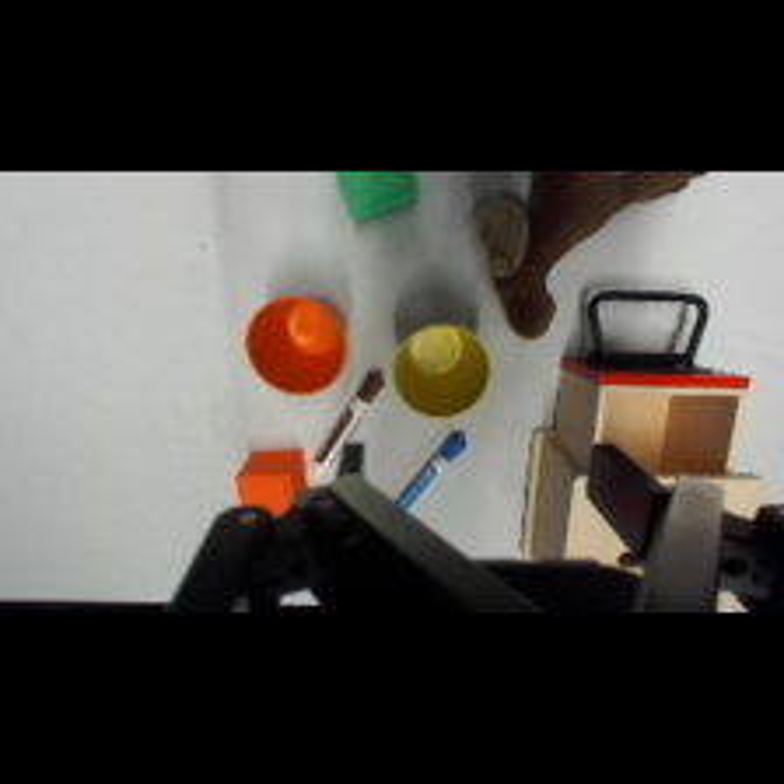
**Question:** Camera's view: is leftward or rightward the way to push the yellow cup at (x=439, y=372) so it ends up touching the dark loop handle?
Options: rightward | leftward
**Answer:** rightward

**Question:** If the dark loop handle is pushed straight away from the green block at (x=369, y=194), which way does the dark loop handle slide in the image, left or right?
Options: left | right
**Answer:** right

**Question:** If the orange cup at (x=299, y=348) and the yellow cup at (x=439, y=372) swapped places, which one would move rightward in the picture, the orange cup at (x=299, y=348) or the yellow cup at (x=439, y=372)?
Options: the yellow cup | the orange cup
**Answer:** the orange cup

